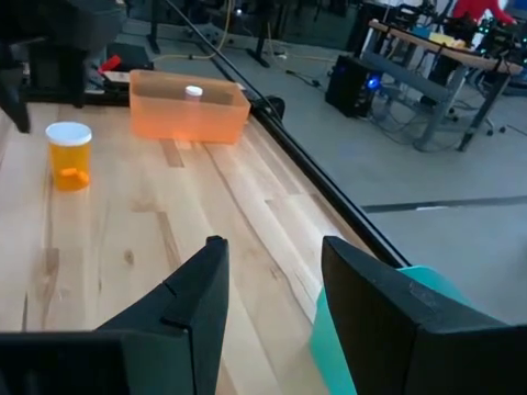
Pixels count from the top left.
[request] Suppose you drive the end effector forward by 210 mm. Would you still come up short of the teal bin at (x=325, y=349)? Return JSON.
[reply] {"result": false}
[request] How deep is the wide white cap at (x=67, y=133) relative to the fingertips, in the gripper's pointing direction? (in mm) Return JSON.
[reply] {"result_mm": 287}
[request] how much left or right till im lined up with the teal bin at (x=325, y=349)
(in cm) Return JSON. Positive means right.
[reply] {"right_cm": 5}
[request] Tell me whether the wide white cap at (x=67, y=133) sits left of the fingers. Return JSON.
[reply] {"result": true}
